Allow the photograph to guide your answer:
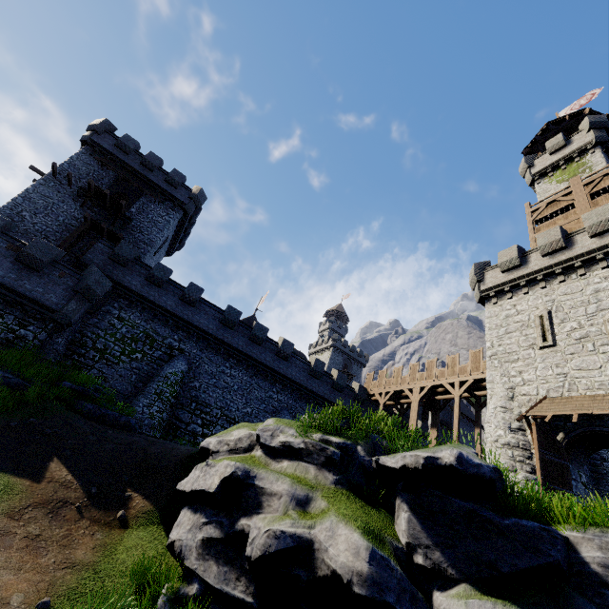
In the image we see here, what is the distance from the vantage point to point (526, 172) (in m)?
30.7

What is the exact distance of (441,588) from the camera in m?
6.38

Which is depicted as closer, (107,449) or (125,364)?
(107,449)

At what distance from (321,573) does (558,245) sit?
22309 millimetres

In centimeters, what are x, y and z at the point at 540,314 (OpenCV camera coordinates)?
(1431, 61, 1850)

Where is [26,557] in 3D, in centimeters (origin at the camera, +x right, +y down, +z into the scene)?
(-694, 630, 760)

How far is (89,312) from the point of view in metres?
21.9

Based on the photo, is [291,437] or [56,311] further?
[56,311]

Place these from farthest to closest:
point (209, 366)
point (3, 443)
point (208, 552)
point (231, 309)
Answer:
point (231, 309) > point (209, 366) > point (3, 443) > point (208, 552)

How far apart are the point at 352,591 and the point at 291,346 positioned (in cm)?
2361

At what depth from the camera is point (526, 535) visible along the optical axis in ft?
21.5

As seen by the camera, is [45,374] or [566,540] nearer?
[566,540]

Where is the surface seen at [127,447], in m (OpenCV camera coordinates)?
(-8.20, 6.62, 14.07)

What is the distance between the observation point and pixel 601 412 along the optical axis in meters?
13.3

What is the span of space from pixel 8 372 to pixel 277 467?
14614mm

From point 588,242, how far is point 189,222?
34553mm

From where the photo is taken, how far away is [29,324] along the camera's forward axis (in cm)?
1808

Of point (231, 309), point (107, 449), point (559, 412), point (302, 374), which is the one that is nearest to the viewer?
point (107, 449)

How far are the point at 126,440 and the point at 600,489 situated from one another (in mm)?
26970

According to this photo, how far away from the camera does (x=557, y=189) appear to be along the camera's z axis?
26797 millimetres

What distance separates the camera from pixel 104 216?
1057 inches

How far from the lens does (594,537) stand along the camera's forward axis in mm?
6527

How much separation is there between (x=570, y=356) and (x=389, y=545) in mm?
15543
